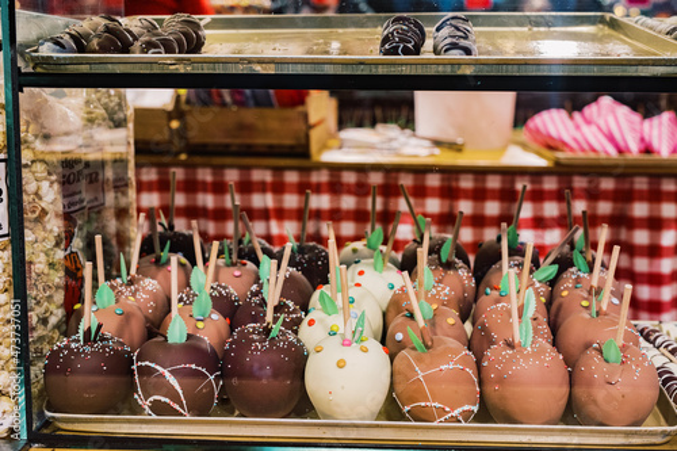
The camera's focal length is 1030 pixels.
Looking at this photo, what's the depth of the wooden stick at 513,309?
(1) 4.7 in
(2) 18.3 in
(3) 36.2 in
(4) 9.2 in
(3)
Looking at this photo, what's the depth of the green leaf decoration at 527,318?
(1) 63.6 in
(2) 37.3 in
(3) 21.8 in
(2)
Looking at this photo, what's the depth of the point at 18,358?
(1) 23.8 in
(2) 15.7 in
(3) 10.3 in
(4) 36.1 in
(4)
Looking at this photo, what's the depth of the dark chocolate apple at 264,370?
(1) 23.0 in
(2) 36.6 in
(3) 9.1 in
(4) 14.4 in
(2)
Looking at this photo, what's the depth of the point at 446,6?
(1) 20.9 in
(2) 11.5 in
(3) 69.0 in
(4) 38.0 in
(4)
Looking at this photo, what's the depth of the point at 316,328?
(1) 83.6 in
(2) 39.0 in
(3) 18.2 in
(2)
